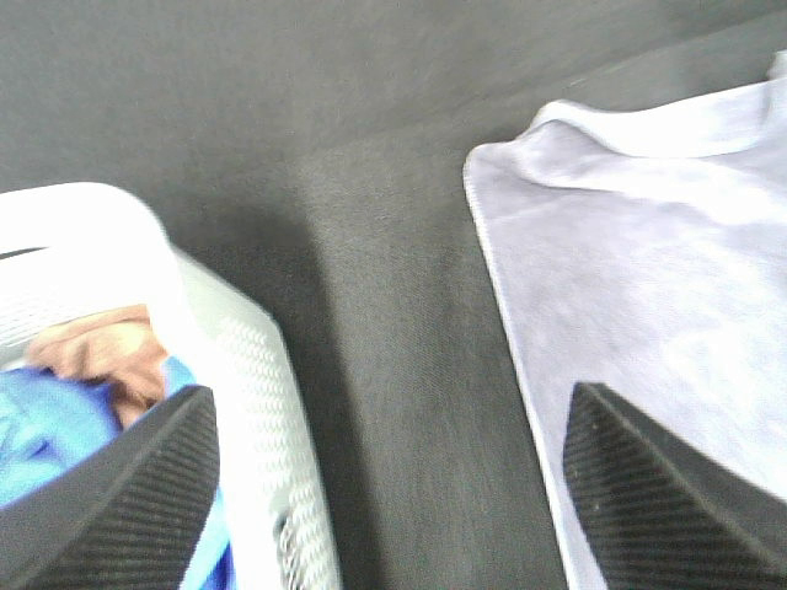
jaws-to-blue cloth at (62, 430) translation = 190 mm to the left, 144 mm down, 202 mm forward
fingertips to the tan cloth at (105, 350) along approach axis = 259 mm
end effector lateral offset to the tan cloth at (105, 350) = 185 mm to the left
